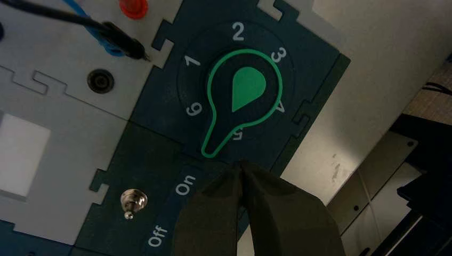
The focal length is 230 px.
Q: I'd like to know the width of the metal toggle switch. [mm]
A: 16 mm
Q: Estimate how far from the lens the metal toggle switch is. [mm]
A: 149 mm
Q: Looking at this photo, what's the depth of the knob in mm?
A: 122 mm
